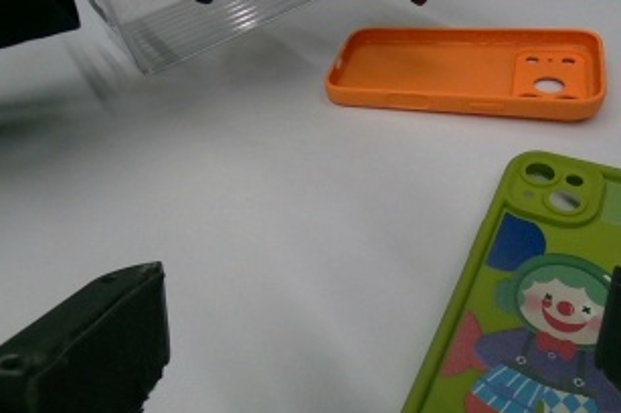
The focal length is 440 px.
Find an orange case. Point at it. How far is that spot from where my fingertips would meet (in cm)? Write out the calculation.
Where the fingertips would meet: at (372, 268), depth ≈ 11.2 cm
Orange case: at (526, 73), depth ≈ 25.8 cm
Forward = object depth - fingertip depth = 25.8 - 11.2 = 14.6 cm
Right of the fingertips ≈ 10.3 cm
Down from the fingertips ≈ -10.6 cm
Total distance = √(forward² + right² + down²) = √(14.6² + 10.3² + (-10.6)²) = 20.8 cm
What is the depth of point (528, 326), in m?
0.15
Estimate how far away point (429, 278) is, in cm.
18.4
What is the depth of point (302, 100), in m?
0.27
